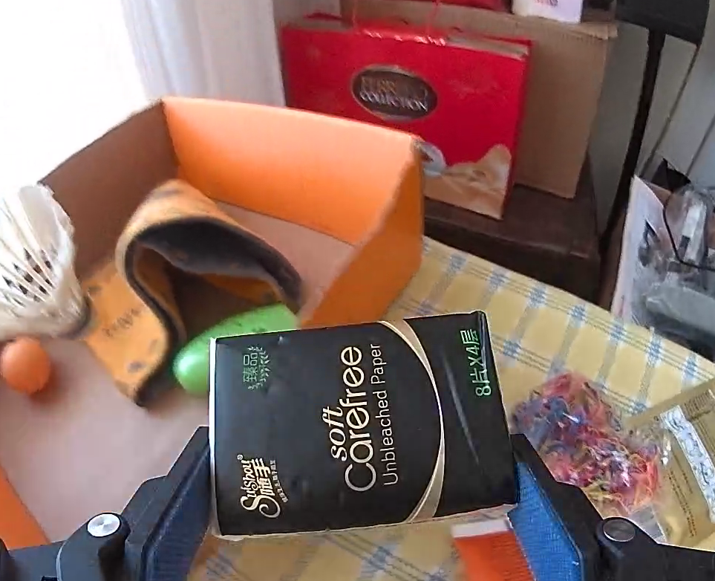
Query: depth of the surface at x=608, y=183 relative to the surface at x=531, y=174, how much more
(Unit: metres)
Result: 0.203 meters
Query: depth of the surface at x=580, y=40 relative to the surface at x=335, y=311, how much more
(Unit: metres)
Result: 0.272 meters
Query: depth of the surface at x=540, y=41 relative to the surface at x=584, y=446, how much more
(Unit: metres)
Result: 0.290 meters
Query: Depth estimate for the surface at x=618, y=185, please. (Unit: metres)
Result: 0.767 meters
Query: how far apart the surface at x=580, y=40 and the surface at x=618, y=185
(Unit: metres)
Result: 0.393 meters
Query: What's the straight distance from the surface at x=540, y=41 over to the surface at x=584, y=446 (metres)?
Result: 0.506 meters
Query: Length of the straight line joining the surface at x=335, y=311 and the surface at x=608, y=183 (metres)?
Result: 0.879 meters
